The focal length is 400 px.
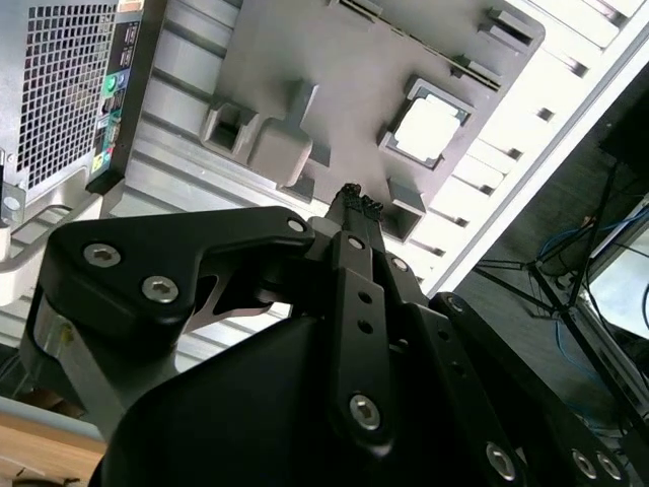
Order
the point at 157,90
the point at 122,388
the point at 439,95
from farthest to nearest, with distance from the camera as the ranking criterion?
the point at 157,90
the point at 439,95
the point at 122,388

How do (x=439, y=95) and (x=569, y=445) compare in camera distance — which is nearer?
(x=569, y=445)

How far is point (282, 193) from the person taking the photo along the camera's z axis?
390 mm

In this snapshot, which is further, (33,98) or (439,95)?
(439,95)

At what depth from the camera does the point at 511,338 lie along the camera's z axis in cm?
160.1

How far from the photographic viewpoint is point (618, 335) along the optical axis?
1496mm

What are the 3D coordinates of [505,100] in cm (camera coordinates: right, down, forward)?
(15.3, -11.8, 33.5)

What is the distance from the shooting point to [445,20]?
30.0 centimetres

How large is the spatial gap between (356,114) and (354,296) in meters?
0.28

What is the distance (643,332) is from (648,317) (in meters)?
0.07

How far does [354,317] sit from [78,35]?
0.820 feet

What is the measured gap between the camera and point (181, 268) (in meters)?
0.08

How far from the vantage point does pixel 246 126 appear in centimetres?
31.2

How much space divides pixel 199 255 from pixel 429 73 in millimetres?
294

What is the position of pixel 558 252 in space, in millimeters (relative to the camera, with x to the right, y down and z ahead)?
(733, 33, 1242)

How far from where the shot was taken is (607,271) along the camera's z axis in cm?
125.8

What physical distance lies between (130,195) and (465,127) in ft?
1.05

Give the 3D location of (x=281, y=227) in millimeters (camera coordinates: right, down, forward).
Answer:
(-11, -4, 109)

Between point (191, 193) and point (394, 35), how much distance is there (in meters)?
0.23

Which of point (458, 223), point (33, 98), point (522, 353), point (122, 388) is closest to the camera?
point (122, 388)

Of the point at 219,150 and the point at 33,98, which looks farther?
the point at 219,150

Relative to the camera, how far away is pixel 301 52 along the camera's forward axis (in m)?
0.32

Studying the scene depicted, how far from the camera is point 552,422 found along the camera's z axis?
3.31 inches
